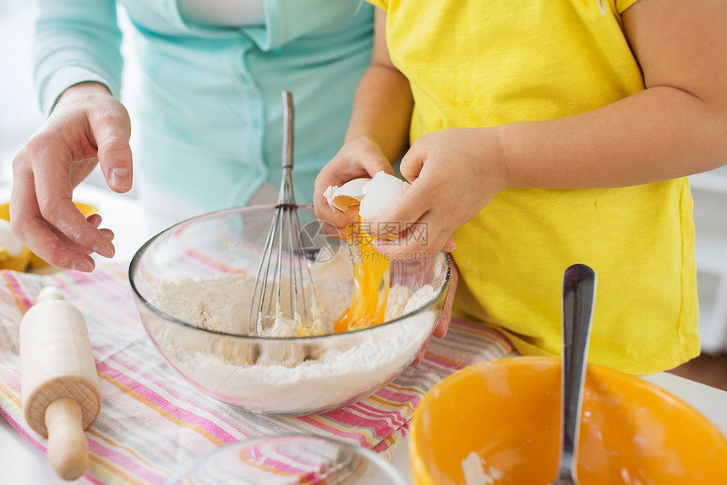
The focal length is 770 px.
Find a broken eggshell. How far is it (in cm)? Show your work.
Location: (367, 195)
Edges: (328, 200), (408, 186)
Apparent size = sqrt((408 - 328)^2 + (200 - 186)^2) = 81 px
Actual size ≈ 6.2 cm
Distance = focal length * actual size / apparent size = 770 * 6.2 / 81 = 58.9 cm
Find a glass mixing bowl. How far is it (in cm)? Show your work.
Location: (274, 367)
Edges: (132, 289), (423, 342)
Apparent size = sqrt((423 - 132)^2 + (342 - 289)^2) = 296 px
Actual size ≈ 21.6 cm
Distance = focal length * actual size / apparent size = 770 * 21.6 / 296 = 56.2 cm
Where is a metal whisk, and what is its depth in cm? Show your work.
Location: (282, 252)
Edges: (262, 333), (289, 93)
Apparent size = sqrt((289 - 262)^2 + (333 - 93)^2) = 242 px
Actual size ≈ 21.9 cm
Distance = focal length * actual size / apparent size = 770 * 21.9 / 242 = 69.7 cm
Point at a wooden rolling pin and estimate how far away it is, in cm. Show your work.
Location: (59, 381)
Edges: (47, 286), (71, 479)
Apparent size = sqrt((71 - 47)^2 + (479 - 286)^2) = 194 px
Actual size ≈ 14.0 cm
Distance = focal length * actual size / apparent size = 770 * 14.0 / 194 = 55.6 cm
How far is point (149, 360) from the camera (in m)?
0.657
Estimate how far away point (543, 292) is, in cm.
69.8
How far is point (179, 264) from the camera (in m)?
0.699
